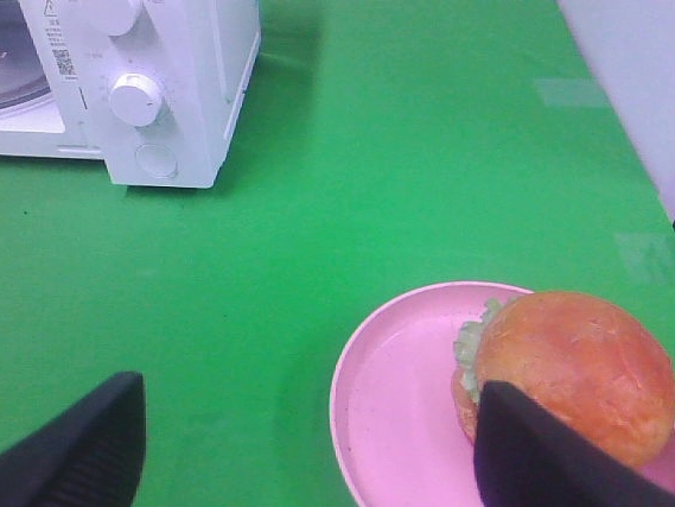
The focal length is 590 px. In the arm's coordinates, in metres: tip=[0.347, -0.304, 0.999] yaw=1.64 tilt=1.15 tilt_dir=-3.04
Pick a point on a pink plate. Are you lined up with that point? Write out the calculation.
Pink plate: pixel (400, 416)
Going straight down, the gripper lands: below the image
Gap right in the image ≈ 0.044 m
Gap up in the image ≈ 0.136 m
Image right, in the arm's axes = (cos(yaw), sin(yaw)) = (cos(1.64), sin(1.64)) = (-0.069, 0.998)
Image up, in the arm's axes = (-sin(yaw), cos(yaw)) = (-0.998, -0.069)
Move = gap right * image right + gap up * image up = 0.044 * (-0.069, 0.998) + 0.136 * (-0.998, -0.069) = (-0.139, 0.035) m
Target = tip + move = (0.347, -0.304) + (-0.139, 0.035) = (0.208, -0.269) m
Length of the move = sqrt((-0.139)^2 + 0.035^2) = 0.143 m
Lined up (within 0.02 m)? 0.143 >= 0.02, so no
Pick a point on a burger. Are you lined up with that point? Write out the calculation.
Burger: pixel (572, 369)
Going straight down, the gripper lands: below the image
Gap right in the image ≈ 0.120 m
Gap up in the image ≈ 0.107 m
Image right, in the arm's axes = (cos(yaw), sin(yaw)) = (cos(1.64), sin(1.64)) = (-0.069, 0.998)
Image up, in the arm's axes = (-sin(yaw), cos(yaw)) = (-0.998, -0.069)
Move = gap right * image right + gap up * image up = 0.120 * (-0.069, 0.998) + 0.107 * (-0.998, -0.069) = (-0.115, 0.112) m
Target = tip + move = (0.347, -0.304) + (-0.115, 0.112) = (0.232, -0.192) m
Length of the move = sqrt((-0.115)^2 + 0.112^2) = 0.161 m
Lined up (within 0.02 m)? 0.161 >= 0.02, so no
